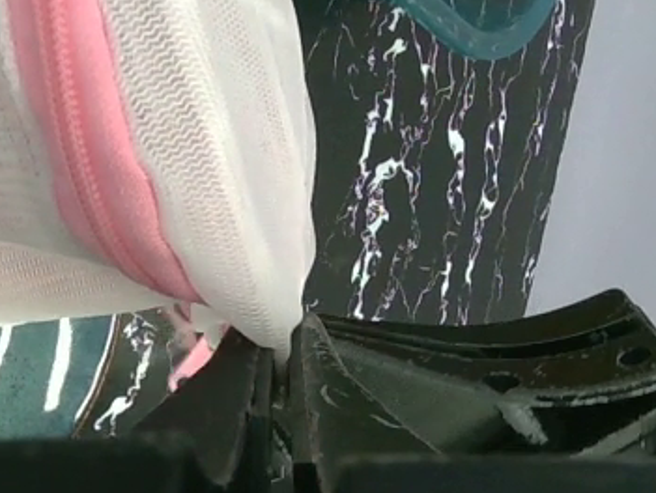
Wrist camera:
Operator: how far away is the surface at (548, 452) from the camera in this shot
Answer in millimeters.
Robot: 180
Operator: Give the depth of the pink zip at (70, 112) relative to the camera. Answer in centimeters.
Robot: 9.6
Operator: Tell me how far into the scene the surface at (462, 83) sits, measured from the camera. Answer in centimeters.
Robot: 51.6
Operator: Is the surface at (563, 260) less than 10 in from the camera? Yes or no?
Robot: No
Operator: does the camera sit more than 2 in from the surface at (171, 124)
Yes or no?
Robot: Yes
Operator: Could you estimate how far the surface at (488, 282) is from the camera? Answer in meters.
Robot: 0.622
